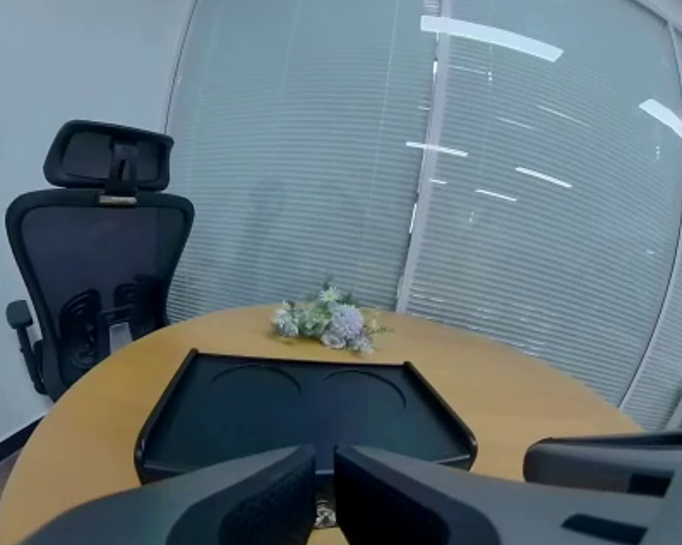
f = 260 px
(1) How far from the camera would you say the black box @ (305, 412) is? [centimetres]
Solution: 17.8
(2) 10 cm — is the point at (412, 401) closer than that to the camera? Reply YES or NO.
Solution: NO
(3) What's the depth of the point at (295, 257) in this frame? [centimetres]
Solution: 91.5
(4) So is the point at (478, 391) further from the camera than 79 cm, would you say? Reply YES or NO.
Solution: NO
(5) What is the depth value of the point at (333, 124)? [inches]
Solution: 33.2
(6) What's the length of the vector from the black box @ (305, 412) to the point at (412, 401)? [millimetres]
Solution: 98
